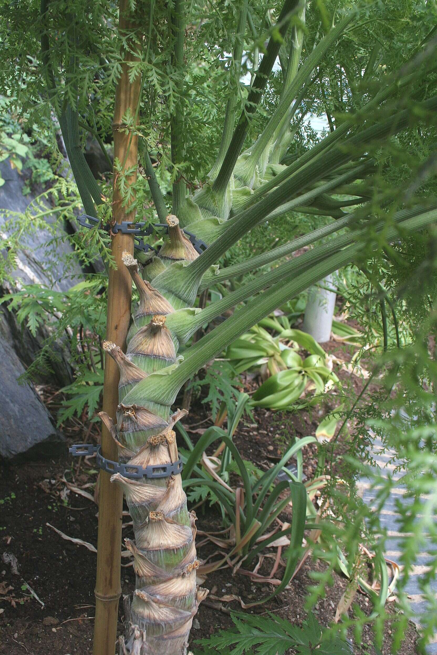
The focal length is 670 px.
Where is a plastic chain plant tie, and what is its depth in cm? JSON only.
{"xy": [138, 232], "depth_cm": 96.0}
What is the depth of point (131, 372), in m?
0.941
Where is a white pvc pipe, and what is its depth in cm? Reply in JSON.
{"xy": [320, 310], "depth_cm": 241.7}
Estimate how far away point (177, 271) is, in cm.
96.6
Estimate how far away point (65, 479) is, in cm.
149.7
